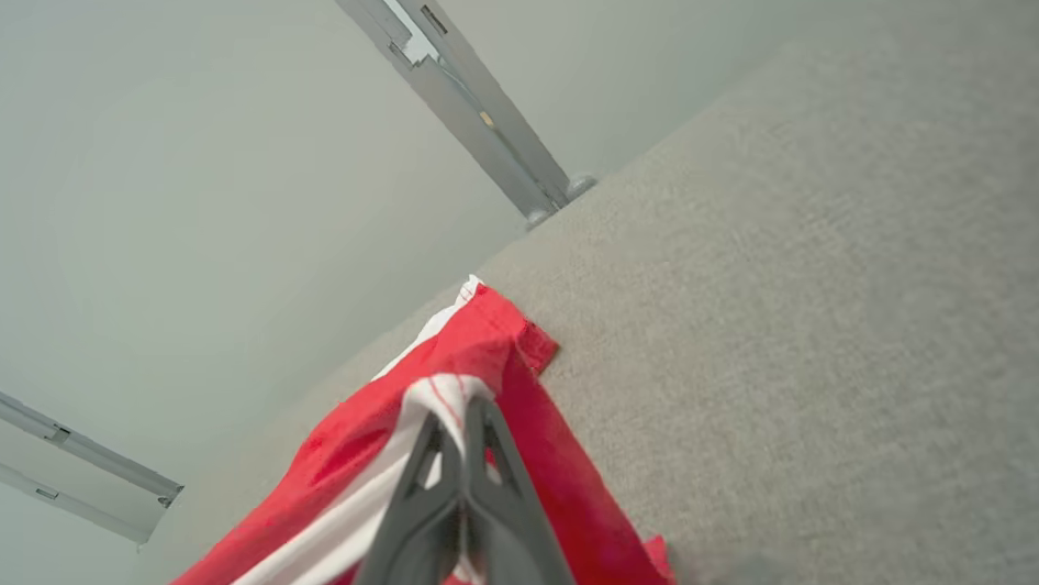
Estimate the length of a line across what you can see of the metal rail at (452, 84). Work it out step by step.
True size ≈ 7.5 cm
Opposite edges: (428, 106), (480, 60)
Size in the image = sqrt((480 - 428)^2 + (106 - 60)^2) = 69 px
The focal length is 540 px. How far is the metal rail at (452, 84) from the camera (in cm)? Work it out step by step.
Distance from the camera = focal length * true size / size in the image = 540 * 7.5 / 69 = 58.7 cm
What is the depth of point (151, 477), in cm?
106.9
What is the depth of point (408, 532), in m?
0.075
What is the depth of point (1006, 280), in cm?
15.6
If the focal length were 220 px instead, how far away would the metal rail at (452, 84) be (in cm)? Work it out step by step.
Distance from the camera = focal length * true size / size in the image = 220 * 7.5 / 69 = 23.9 cm
